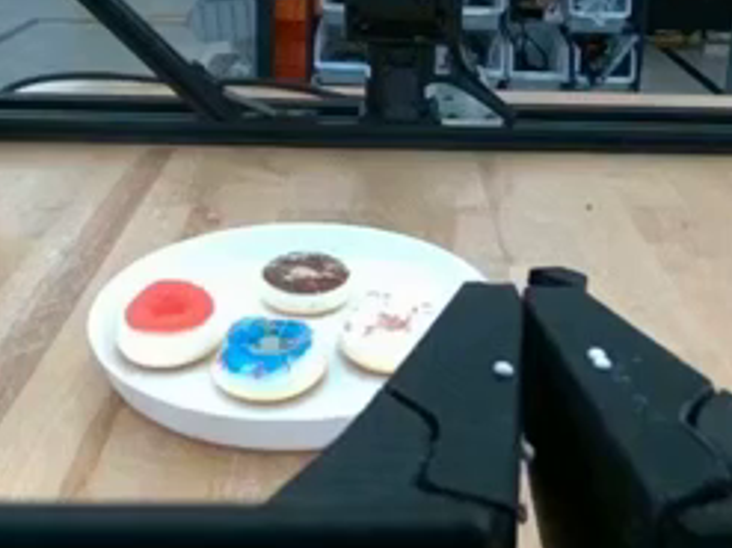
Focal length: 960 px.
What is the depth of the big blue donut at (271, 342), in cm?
43.5
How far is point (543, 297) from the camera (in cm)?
9.3
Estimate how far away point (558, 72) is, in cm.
226.8
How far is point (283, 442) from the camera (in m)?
0.383
